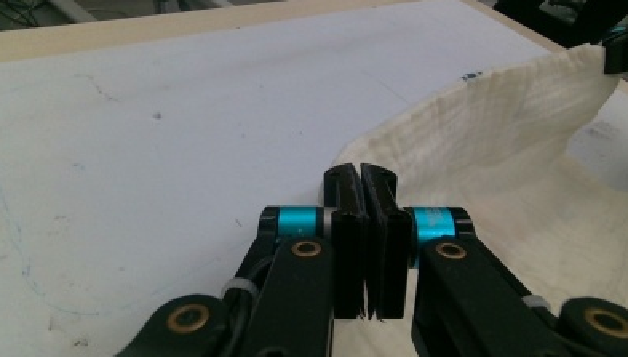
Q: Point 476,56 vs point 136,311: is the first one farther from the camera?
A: Yes.
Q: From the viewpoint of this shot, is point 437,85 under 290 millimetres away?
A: No.
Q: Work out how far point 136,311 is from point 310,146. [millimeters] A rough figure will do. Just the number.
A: 148
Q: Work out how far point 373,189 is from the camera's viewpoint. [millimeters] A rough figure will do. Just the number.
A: 92
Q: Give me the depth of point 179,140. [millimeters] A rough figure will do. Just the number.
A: 226
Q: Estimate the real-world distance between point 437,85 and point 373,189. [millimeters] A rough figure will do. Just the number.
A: 309
